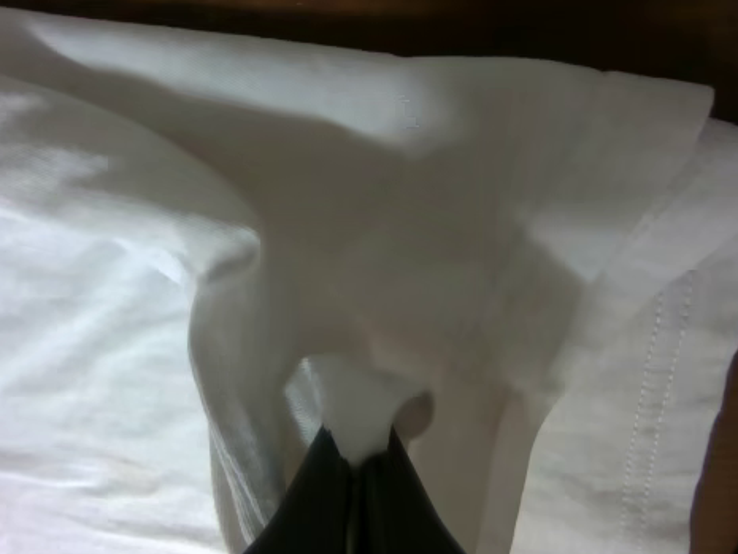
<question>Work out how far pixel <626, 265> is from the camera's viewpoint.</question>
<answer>122 mm, roughly.</answer>
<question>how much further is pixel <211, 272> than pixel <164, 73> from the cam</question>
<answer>It's 22 mm deeper.</answer>
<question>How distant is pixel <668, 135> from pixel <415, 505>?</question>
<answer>Estimated: 90 mm.</answer>
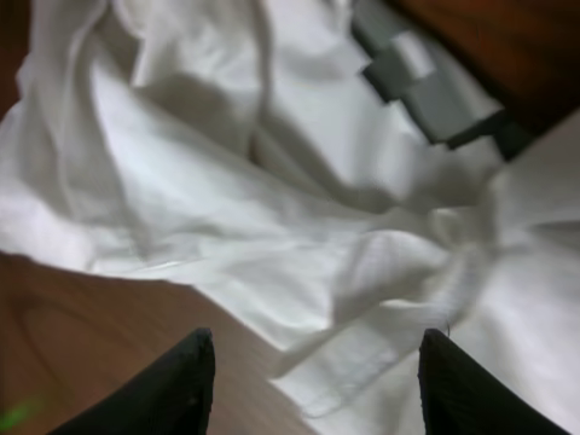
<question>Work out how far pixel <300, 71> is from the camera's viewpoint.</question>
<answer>185 mm, roughly.</answer>
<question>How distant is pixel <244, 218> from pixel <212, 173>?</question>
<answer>Estimated: 23 mm.</answer>
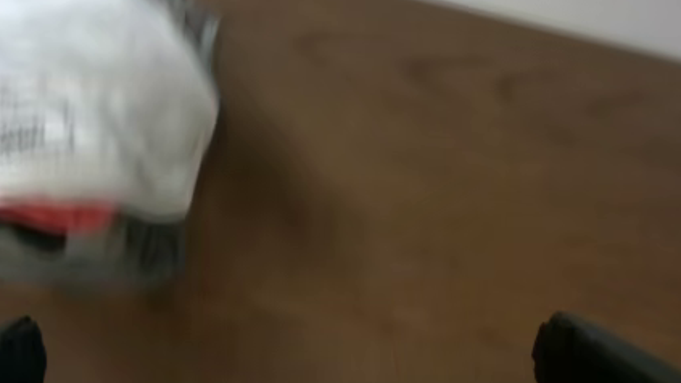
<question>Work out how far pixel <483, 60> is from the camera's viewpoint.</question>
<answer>542 mm, roughly.</answer>
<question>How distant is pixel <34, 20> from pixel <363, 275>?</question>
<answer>Estimated: 275 mm.</answer>
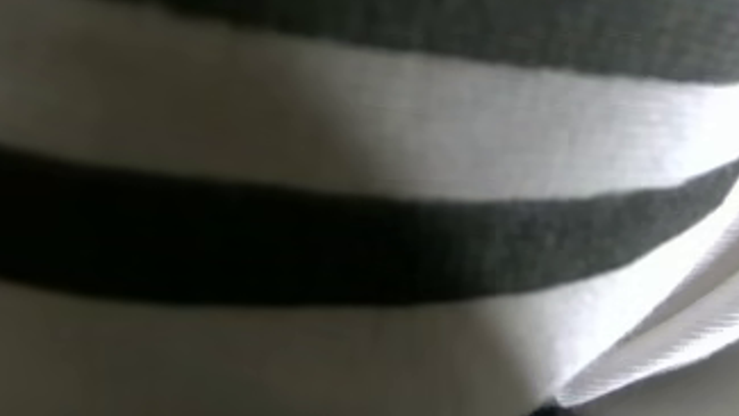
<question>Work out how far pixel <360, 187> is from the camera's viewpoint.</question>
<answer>67 mm, roughly.</answer>
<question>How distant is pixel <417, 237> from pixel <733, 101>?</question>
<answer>Estimated: 35 mm.</answer>
